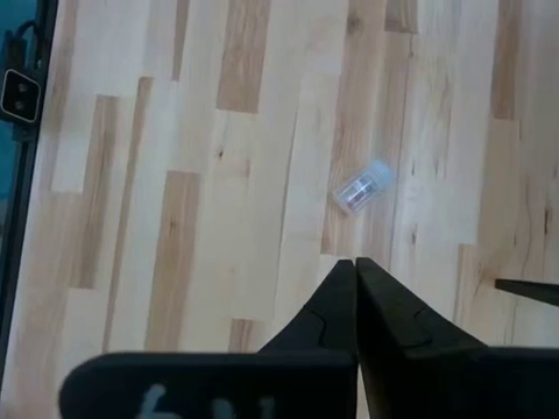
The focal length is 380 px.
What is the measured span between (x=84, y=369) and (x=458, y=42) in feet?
1.61

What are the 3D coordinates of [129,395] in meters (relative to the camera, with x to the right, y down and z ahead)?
(-0.014, 0.018, 0.038)

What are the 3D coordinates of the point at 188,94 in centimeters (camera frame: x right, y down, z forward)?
(-10.0, -12.7, 43.1)

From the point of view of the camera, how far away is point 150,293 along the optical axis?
0.42 metres

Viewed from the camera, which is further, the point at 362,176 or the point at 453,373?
the point at 362,176

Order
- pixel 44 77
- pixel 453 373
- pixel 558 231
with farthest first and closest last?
pixel 44 77 > pixel 558 231 > pixel 453 373

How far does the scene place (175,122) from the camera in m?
0.43

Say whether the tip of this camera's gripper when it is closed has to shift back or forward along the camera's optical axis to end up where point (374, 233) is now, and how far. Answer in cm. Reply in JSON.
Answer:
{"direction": "forward", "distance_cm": 30.7}

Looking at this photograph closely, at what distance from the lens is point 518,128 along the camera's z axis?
412mm

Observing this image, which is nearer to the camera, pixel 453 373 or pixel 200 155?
pixel 453 373

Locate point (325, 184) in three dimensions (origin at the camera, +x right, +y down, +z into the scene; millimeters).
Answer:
(52, -28, 419)

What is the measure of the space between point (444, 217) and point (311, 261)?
158 mm

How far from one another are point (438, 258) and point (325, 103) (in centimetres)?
21.7

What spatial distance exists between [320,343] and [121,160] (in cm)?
41.7

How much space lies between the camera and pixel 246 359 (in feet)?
0.12

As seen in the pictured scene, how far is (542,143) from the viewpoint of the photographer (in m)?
0.41

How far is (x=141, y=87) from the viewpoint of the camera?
43.3 centimetres

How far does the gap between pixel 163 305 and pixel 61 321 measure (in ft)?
0.36

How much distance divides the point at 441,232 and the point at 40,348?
0.46 meters

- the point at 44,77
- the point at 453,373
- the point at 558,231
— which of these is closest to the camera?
the point at 453,373

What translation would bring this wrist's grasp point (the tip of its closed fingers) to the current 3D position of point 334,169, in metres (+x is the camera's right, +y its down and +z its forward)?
(0.042, -0.064, 0.312)

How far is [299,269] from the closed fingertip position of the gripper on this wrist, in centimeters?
31.2

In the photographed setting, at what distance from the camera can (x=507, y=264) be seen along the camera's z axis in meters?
0.41

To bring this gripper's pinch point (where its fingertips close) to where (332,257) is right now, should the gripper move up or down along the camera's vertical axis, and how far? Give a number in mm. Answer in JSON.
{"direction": "down", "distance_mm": 34}

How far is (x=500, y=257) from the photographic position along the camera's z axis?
0.41 m

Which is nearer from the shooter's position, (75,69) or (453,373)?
(453,373)

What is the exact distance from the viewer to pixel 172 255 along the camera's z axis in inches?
16.66
